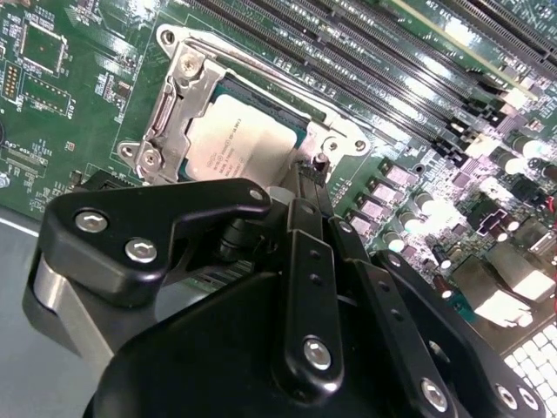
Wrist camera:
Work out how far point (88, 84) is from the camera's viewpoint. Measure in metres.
Roughly 0.149 metres.
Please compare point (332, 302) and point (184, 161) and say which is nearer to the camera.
Point (332, 302).
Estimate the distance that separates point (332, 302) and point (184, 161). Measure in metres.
Roughly 0.105 metres.
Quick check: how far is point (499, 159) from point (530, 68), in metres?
Roughly 0.040 metres.
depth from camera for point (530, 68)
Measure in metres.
Roughly 0.140 metres.
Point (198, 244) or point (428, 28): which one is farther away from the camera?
Point (428, 28).
